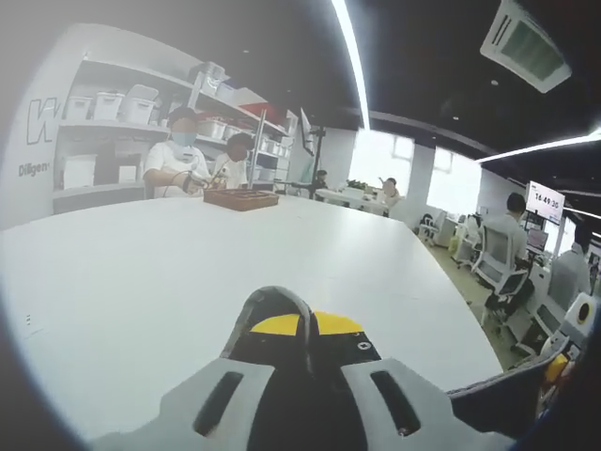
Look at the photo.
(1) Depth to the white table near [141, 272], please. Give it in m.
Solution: 0.25
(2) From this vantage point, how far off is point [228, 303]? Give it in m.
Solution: 0.25
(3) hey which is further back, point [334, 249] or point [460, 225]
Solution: point [460, 225]
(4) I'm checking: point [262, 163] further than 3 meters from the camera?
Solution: yes
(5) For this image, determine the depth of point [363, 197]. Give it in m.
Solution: 2.91
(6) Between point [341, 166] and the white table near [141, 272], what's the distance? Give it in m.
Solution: 5.77
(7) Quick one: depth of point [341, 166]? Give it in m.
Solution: 5.56
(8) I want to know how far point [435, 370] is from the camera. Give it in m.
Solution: 0.16
